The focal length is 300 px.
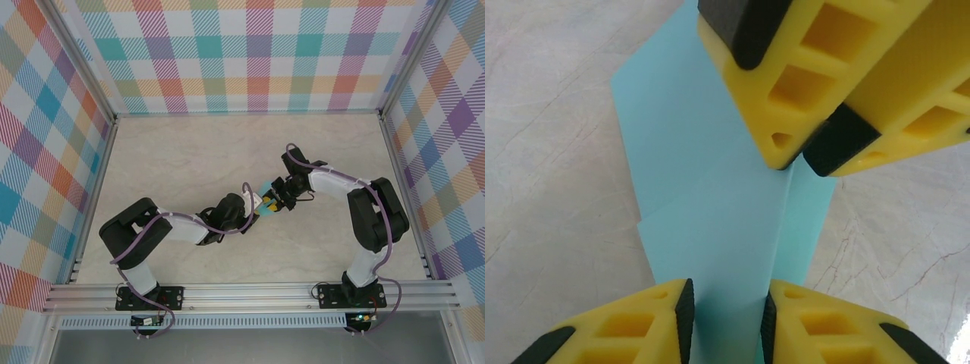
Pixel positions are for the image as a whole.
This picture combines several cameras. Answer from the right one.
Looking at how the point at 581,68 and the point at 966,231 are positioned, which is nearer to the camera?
the point at 966,231

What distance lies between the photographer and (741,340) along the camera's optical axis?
0.090 meters

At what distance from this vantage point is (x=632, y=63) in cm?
17.5

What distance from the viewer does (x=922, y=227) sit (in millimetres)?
122

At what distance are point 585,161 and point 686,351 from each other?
0.355 feet

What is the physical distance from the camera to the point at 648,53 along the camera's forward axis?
6.91 inches

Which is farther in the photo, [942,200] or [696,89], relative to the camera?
[696,89]

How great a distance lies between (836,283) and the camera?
0.115m

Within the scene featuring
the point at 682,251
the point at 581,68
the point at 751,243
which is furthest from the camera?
the point at 581,68

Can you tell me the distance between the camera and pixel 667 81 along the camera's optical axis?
16.2cm

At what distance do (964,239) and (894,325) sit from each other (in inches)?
3.21

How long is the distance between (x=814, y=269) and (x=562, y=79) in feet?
0.572

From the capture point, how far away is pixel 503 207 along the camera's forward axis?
142 millimetres

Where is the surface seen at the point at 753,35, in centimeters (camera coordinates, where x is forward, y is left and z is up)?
(4.4, -0.5, 2.2)

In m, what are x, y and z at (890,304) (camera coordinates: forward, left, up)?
(0.110, -0.063, -0.045)

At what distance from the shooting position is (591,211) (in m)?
0.137

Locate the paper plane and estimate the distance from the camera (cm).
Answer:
(712, 189), 11.4 cm

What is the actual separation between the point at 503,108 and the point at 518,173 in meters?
0.049
